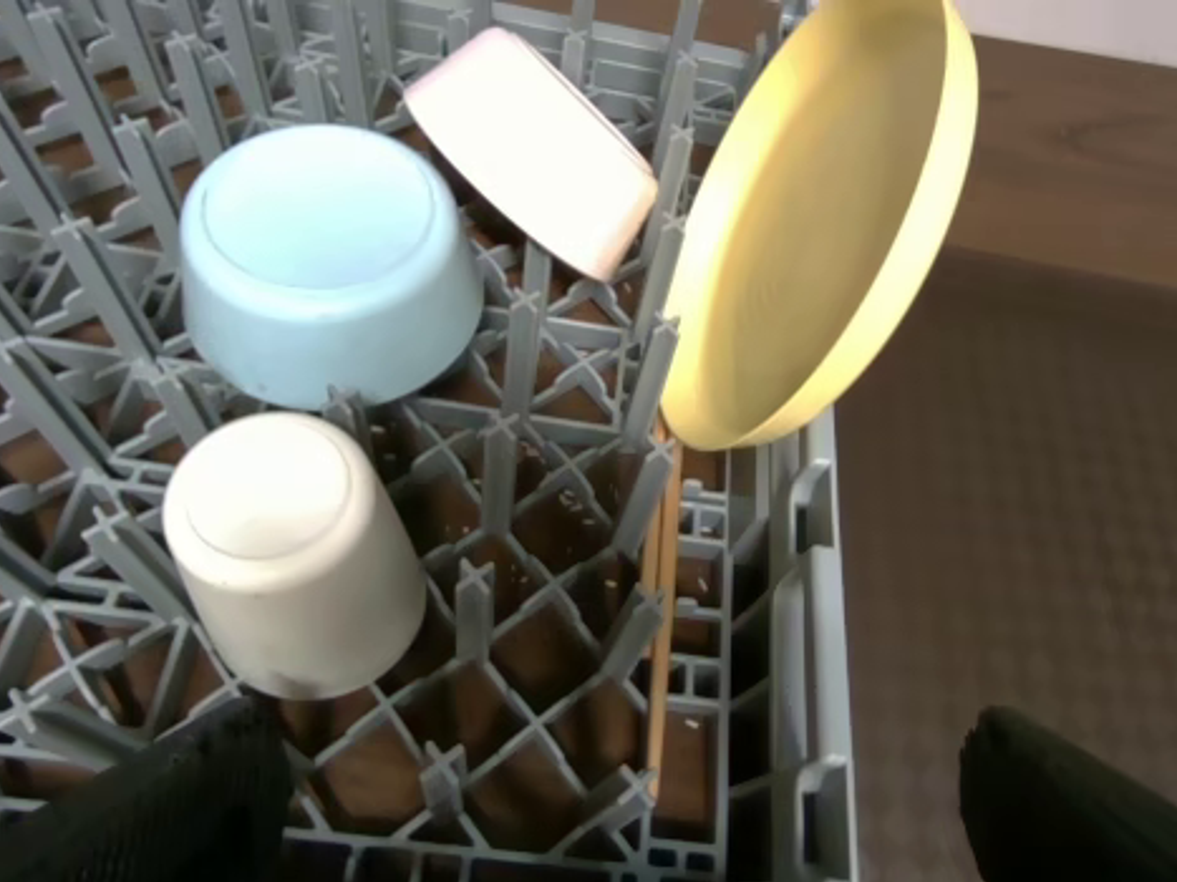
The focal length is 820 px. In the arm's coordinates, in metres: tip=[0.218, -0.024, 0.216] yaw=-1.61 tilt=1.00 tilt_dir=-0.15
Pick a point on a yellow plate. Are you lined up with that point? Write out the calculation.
Yellow plate: at (822, 212)
Where the gripper would land if lowered vertically: (512, 869)
Error right in the picture ≈ 0.099 m
Error up in the picture ≈ 0.228 m
Picture right, in the arm's axes = (cos(yaw), sin(yaw)) = (cos(-1.61), sin(-1.61)) = (-0.039, -0.999)
Picture up, in the arm's axes = (-sin(yaw), cos(yaw)) = (0.999, -0.039)
Move = error right · picture right + error up · picture up = 0.099 · (-0.039, -0.999) + 0.228 · (0.999, -0.039) = (0.224, -0.108) m
Goal = tip + move = (0.218, -0.024) + (0.224, -0.108) = (0.442, -0.132) m
Length of the move = √(0.224² + (-0.108)²) = 0.249 m
Lined up (within 0.02 m)? 0.249 ≥ 0.02, so no
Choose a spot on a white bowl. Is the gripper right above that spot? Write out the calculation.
White bowl: at (512, 124)
Where the gripper would land if lowered vertically: (512, 869)
Error right in the picture ≈ -0.026 m
Error up in the picture ≈ 0.248 m
Picture right, in the arm's axes = (cos(yaw), sin(yaw)) = (cos(-1.61), sin(-1.61)) = (-0.039, -0.999)
Picture up, in the arm's axes = (-sin(yaw), cos(yaw)) = (0.999, -0.039)
Move = error right · picture right + error up · picture up = -0.026 · (-0.039, -0.999) + 0.248 · (0.999, -0.039) = (0.249, 0.016) m
Goal = tip + move = (0.218, -0.024) + (0.249, 0.016) = (0.467, -0.008) m
Length of the move = √(0.249² + 0.016²) = 0.250 m
Lined up (within 0.02 m)? 0.250 ≥ 0.02, so no
